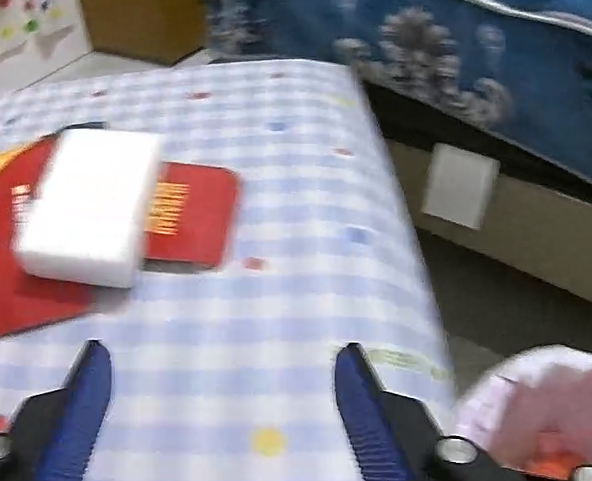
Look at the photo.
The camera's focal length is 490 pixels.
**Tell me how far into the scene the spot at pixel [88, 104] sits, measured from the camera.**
~44.3 cm.

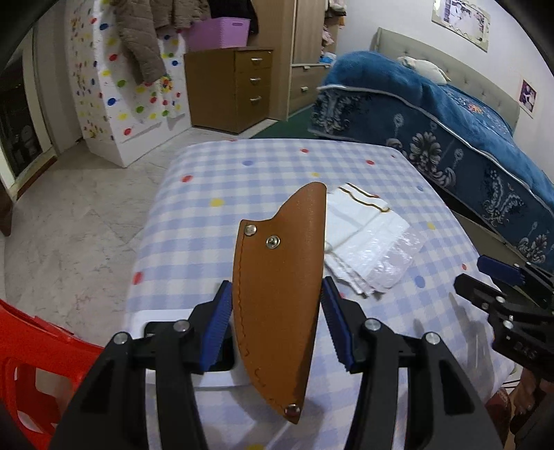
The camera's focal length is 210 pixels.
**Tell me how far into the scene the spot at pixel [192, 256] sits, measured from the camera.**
~18.9 cm.

